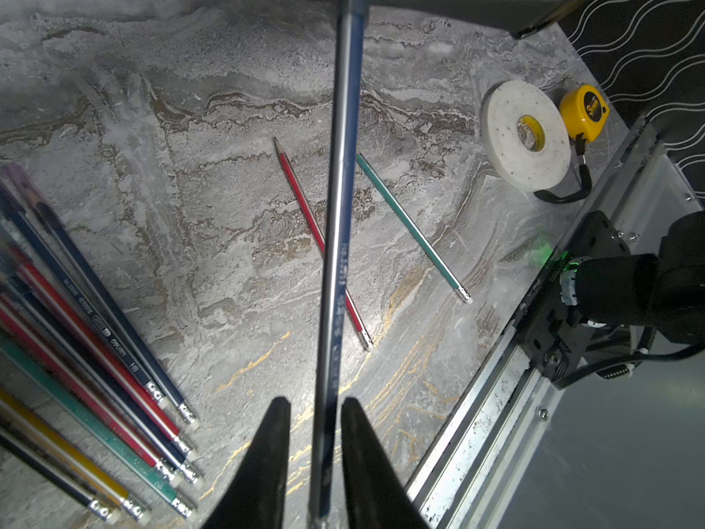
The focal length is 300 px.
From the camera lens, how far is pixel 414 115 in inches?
11.86

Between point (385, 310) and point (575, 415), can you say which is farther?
point (575, 415)

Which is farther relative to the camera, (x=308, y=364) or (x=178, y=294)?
(x=308, y=364)

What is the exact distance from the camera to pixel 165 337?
7.56 inches

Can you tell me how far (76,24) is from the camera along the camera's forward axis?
7.32 inches

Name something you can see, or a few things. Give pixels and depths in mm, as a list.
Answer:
- tape roll (524, 135): 362 mm
- blue pencil (337, 229): 78 mm
- yellow tape measure (584, 109): 365 mm

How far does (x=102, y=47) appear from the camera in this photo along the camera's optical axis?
0.628 ft

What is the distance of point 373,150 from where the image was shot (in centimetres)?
27.7

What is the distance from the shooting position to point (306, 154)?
0.25 meters

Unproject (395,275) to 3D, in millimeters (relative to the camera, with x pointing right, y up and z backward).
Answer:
(36, -8, -272)

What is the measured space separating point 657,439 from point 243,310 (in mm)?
470

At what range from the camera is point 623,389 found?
365 mm

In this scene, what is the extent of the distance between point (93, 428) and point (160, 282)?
0.295 ft

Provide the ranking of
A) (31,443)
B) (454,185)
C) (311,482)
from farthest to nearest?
(454,185)
(31,443)
(311,482)

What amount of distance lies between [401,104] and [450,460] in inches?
12.22

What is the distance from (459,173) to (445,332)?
0.496 feet

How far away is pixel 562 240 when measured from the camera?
36.7 centimetres

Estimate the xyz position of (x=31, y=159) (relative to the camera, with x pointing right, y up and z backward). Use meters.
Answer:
(-0.212, 0.065, -0.168)
